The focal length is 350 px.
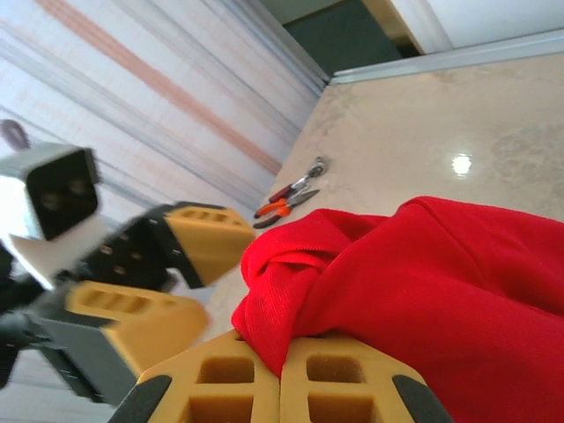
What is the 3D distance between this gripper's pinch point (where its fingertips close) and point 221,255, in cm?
13.9

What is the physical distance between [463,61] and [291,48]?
39.0 centimetres

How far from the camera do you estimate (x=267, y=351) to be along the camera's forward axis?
0.07 m

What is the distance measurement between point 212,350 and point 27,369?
31.39 inches

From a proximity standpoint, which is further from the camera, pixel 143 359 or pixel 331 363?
pixel 143 359

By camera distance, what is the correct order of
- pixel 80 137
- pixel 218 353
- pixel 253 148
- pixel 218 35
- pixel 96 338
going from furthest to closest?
pixel 253 148, pixel 218 35, pixel 80 137, pixel 96 338, pixel 218 353

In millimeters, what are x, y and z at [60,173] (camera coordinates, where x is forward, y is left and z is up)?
(178, 113, 19)

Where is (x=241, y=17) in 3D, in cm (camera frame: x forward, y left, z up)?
(74.7, 8.4, 41.6)

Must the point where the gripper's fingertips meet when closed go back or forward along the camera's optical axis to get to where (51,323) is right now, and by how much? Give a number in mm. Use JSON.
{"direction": "forward", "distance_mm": 55}

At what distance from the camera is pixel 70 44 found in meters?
0.61

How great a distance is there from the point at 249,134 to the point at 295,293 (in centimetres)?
78.3

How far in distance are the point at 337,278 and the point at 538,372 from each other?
0.171 feet

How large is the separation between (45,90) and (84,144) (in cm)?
10.6

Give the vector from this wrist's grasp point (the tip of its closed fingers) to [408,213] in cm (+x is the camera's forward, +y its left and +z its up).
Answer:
(0.6, -3.6, 3.3)

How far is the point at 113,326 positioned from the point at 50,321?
1.21 inches

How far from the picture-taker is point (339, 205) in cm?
61.8

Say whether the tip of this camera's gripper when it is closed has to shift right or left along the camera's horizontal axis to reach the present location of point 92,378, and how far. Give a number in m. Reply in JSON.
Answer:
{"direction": "left", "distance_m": 0.088}

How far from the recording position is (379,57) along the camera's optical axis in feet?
6.84

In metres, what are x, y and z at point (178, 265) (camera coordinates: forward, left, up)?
(0.244, 0.072, -0.040)

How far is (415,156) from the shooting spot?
0.55 meters

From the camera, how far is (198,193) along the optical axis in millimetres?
791

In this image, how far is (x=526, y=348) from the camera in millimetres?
80

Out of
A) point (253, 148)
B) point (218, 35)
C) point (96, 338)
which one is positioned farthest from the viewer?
point (253, 148)

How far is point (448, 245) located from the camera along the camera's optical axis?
96 mm

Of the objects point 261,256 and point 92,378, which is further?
point 92,378

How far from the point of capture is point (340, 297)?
80 millimetres

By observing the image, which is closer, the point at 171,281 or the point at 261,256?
the point at 261,256
